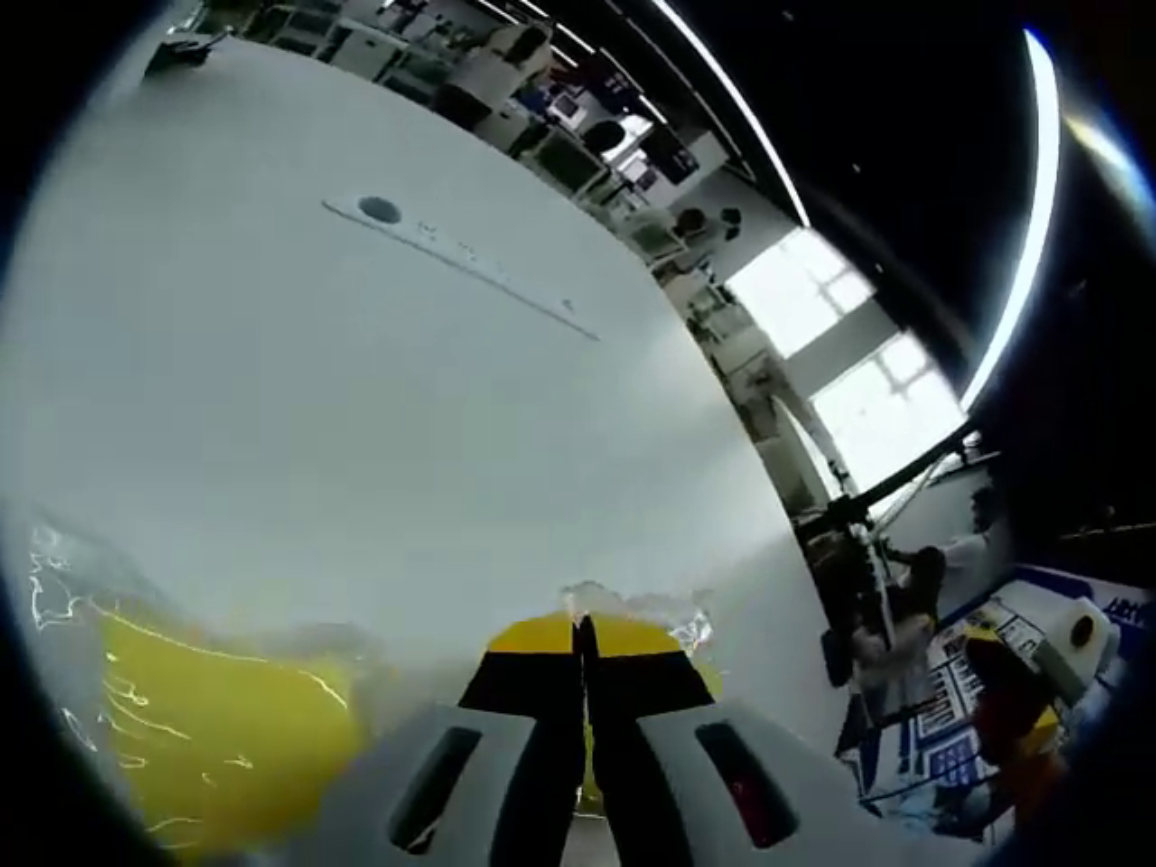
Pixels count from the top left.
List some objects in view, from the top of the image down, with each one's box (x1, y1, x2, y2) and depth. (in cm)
window: [728, 229, 872, 358]; 448.1 cm
window: [813, 334, 965, 489]; 348.6 cm

